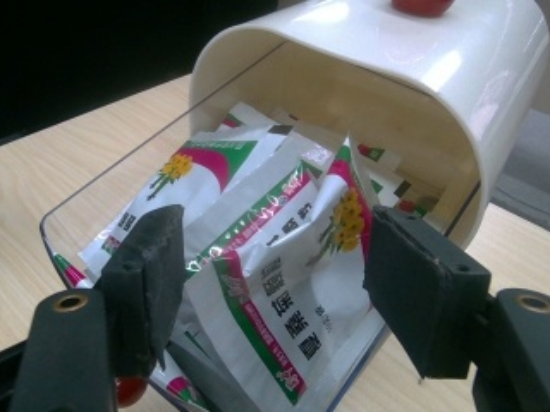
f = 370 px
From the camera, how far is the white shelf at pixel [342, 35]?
I can't answer that: there isn't a white shelf in the photo.

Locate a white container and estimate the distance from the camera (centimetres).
[428, 78], 11.5 centimetres

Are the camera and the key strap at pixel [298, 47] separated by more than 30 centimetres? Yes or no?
I can't see the key strap here.

